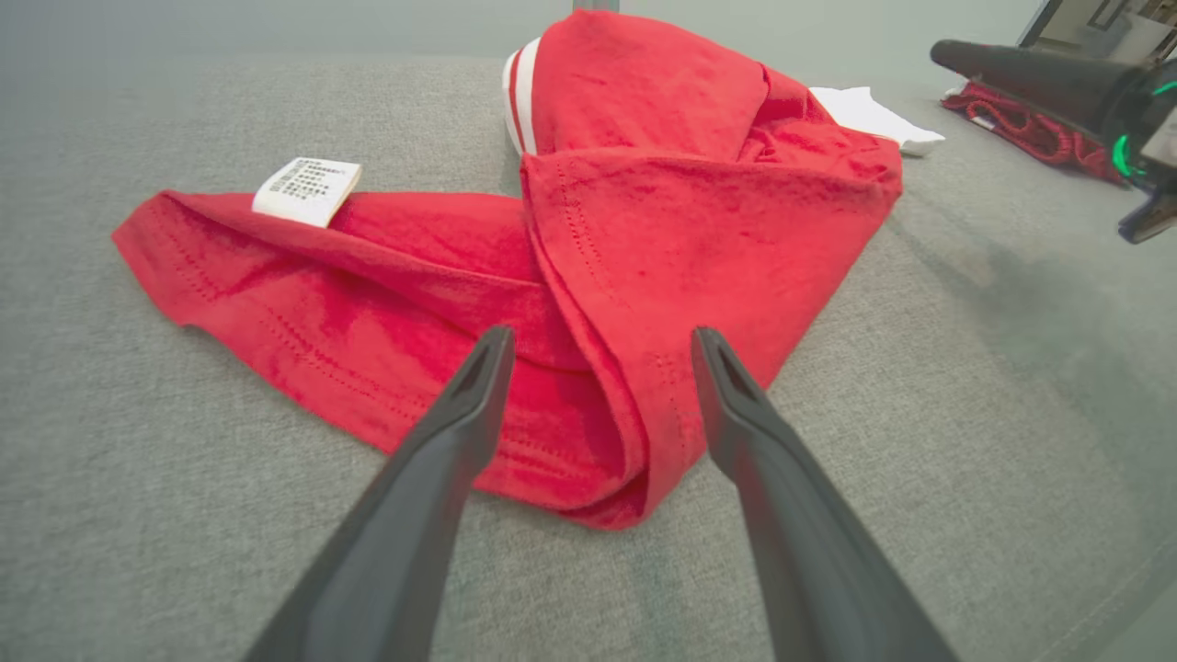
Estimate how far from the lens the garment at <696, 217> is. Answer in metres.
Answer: Roughly 0.173 metres.
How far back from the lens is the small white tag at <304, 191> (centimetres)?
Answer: 15.5 centimetres from the camera.
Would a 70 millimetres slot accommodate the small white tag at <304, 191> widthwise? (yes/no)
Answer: yes
